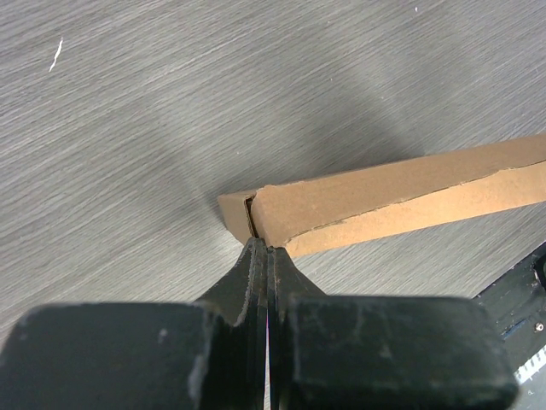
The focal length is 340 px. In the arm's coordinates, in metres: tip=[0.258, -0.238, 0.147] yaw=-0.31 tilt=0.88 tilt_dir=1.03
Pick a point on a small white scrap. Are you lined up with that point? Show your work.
Small white scrap: at (60, 47)
Going straight down, the gripper lands at: (230, 227)
Offset right in the image ≈ -0.117 m
Offset up in the image ≈ 0.129 m
Image right, in the arm's axes = (cos(yaw), sin(yaw)) = (cos(-0.31), sin(-0.31)) = (0.952, -0.305)
Image up, in the arm's axes = (-sin(yaw), cos(yaw)) = (0.305, 0.952)
Move = offset right · image right + offset up · image up = -0.117 · (0.952, -0.305) + 0.129 · (0.305, 0.952) = (-0.072, 0.158) m
Goal = tip + move = (0.258, -0.238) + (-0.072, 0.158) = (0.186, -0.080) m
Length of the move = √((-0.072)² + 0.158²) = 0.174 m
Lined up (within 0.02 m)? 0.174 ≥ 0.02, so no
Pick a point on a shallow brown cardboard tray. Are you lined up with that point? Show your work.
Shallow brown cardboard tray: at (339, 209)
Going straight down, the gripper lands at: (230, 227)
Offset right in the image ≈ 0.032 m
Offset up in the image ≈ 0.016 m
Image right, in the arm's axes = (cos(yaw), sin(yaw)) = (cos(-0.31), sin(-0.31)) = (0.952, -0.305)
Image up, in the arm's axes = (-sin(yaw), cos(yaw)) = (0.305, 0.952)
Move = offset right · image right + offset up · image up = 0.032 · (0.952, -0.305) + 0.016 · (0.305, 0.952) = (0.035, 0.005) m
Goal = tip + move = (0.258, -0.238) + (0.035, 0.005) = (0.293, -0.233) m
Length of the move = √(0.035² + 0.005²) = 0.035 m
Lined up (within 0.02 m)? 0.035 ≥ 0.02, so no
